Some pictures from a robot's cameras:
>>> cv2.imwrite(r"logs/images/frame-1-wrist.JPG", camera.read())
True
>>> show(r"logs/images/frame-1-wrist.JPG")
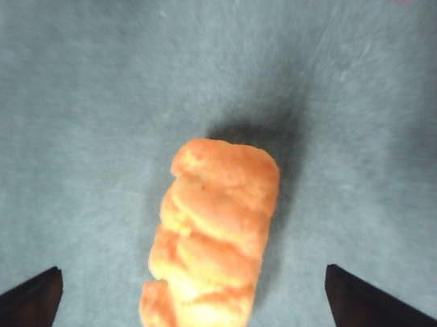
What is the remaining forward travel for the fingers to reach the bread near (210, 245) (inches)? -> Approximately 1.4 inches
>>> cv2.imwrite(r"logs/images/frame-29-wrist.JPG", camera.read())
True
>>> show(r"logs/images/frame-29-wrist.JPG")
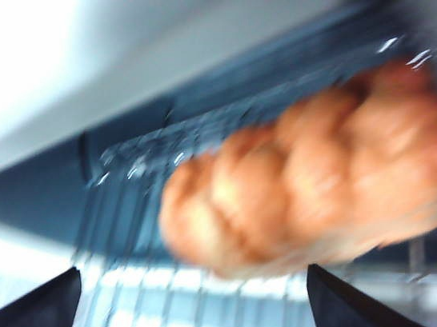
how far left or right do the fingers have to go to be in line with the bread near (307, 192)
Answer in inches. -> 1.3 inches right
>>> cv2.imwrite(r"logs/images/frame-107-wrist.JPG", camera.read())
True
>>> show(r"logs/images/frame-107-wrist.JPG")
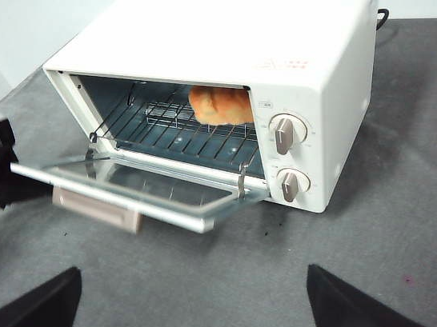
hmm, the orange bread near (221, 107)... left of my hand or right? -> Right
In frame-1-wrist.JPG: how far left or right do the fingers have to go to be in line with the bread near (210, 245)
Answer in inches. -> 0.3 inches right
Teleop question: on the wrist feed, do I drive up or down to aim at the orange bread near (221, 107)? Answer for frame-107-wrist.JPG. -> Up
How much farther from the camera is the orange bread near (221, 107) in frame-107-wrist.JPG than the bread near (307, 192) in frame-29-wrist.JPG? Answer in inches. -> 11.7 inches
